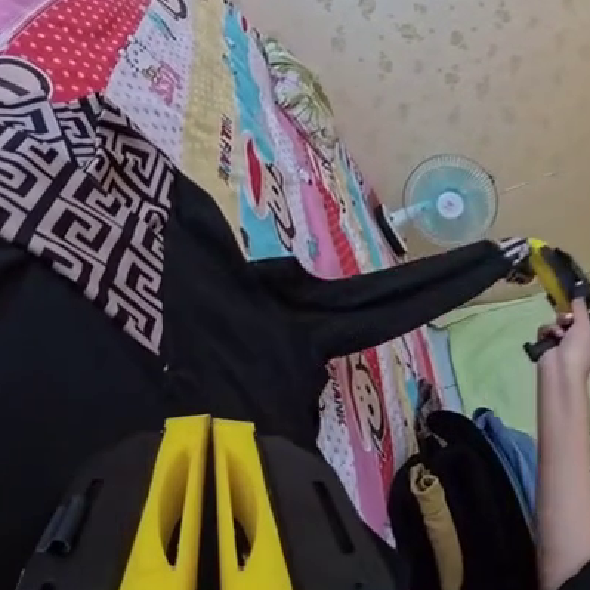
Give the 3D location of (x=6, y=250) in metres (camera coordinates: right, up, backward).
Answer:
(-0.150, 0.034, -0.193)

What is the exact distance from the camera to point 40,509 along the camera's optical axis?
14.0 centimetres

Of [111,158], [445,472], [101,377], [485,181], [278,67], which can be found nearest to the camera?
[101,377]

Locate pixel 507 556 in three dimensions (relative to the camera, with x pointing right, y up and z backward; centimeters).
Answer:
(36.6, -38.1, -54.1)

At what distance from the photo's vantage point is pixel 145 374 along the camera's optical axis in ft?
0.784

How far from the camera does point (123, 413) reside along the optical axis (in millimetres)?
210

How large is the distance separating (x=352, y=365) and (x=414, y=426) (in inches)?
14.01

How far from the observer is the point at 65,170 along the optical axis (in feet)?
0.830

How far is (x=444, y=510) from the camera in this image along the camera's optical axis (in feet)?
1.870

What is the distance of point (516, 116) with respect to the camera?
1.559m

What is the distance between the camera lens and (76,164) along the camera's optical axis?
0.884 feet

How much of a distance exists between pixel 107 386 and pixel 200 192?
0.793 ft

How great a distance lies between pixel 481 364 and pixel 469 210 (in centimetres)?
109.7

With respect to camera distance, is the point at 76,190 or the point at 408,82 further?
the point at 408,82

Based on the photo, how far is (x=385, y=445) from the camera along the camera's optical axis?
0.680 m

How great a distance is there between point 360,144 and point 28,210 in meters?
1.579

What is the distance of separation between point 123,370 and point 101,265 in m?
0.071

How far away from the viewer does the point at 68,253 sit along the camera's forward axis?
229 mm

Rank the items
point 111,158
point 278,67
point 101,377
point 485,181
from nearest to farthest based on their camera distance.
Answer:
point 101,377 < point 111,158 < point 278,67 < point 485,181

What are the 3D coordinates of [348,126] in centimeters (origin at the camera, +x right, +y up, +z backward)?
(21.3, 64.5, -158.3)

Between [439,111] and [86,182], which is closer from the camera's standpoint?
[86,182]

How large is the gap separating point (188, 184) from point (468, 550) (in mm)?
650

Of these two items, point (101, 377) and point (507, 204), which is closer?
point (101, 377)
